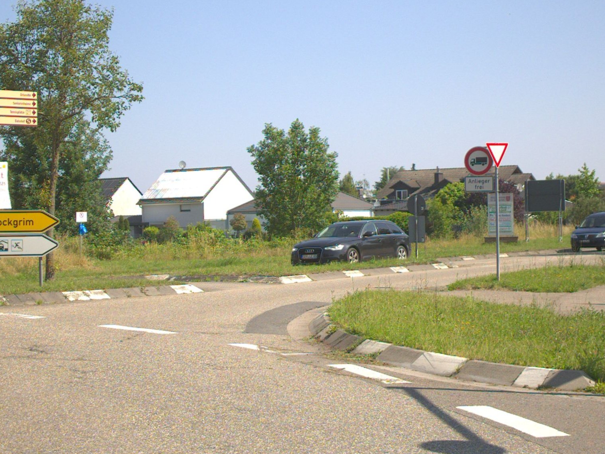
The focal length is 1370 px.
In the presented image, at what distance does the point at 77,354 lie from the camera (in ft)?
47.3

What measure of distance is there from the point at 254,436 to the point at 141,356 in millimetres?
5160

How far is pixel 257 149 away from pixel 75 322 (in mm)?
44264

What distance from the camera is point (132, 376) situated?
12.5 meters

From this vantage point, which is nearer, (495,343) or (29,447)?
(29,447)

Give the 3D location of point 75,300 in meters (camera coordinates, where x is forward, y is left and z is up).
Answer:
(22.80, 3.78, -1.22)

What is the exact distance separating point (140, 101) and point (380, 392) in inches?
579

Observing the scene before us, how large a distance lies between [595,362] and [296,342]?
489cm

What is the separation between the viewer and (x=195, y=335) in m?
17.0

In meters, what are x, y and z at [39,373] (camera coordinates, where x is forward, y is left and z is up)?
(12.73, 2.45, -1.35)

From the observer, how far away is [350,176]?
6195 cm

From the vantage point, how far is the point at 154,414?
10177 mm

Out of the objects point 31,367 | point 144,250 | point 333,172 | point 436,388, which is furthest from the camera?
point 333,172

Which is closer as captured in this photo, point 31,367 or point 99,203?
point 31,367

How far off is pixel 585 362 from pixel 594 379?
0.61 meters

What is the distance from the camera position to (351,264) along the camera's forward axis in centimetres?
3513

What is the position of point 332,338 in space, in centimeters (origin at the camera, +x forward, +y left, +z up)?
(1674, -37, -135)

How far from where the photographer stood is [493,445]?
29.5 feet

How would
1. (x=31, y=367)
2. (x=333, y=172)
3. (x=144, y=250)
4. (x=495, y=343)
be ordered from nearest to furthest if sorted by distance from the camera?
(x=31, y=367) < (x=495, y=343) < (x=144, y=250) < (x=333, y=172)

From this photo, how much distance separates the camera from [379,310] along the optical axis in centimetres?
1856

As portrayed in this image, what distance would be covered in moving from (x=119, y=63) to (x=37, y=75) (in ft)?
5.09

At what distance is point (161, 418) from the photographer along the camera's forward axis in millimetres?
10120

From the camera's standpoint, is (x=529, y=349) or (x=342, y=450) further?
(x=529, y=349)
